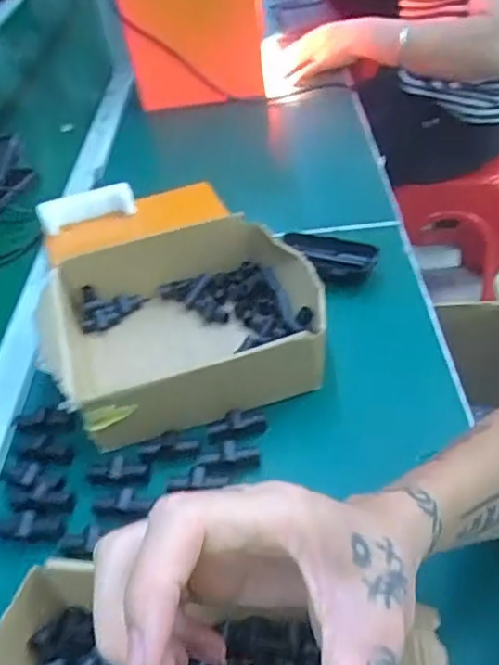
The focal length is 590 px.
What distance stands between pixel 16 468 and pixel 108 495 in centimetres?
8.8

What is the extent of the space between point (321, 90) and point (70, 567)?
876mm

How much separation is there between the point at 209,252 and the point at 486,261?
1.107m

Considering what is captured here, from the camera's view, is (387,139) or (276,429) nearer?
(276,429)

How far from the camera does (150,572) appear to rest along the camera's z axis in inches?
6.18

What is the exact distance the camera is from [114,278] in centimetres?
63.0

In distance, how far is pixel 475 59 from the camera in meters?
1.021

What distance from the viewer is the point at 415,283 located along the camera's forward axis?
24.91 inches

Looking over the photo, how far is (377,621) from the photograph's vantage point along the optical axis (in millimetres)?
190

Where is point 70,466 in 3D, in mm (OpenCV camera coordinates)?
(-148, 113, 486)

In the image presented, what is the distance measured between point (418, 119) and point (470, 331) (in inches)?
22.05

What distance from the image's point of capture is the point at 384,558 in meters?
0.209

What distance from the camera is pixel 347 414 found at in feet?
1.744

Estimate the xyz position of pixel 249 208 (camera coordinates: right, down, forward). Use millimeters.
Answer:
(3, -238, 1192)

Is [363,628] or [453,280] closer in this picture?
[363,628]

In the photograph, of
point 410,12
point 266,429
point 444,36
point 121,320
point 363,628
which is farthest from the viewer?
point 410,12

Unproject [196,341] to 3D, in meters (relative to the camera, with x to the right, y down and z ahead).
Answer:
(-0.053, 0.012, 0.599)

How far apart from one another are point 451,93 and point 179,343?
813mm

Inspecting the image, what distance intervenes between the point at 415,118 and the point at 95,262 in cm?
76.5

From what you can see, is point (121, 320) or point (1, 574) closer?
point (1, 574)

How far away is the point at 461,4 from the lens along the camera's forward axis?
3.231 feet

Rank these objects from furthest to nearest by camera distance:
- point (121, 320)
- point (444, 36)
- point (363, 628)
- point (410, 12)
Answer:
1. point (410, 12)
2. point (444, 36)
3. point (121, 320)
4. point (363, 628)

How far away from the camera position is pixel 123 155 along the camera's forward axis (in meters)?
1.142
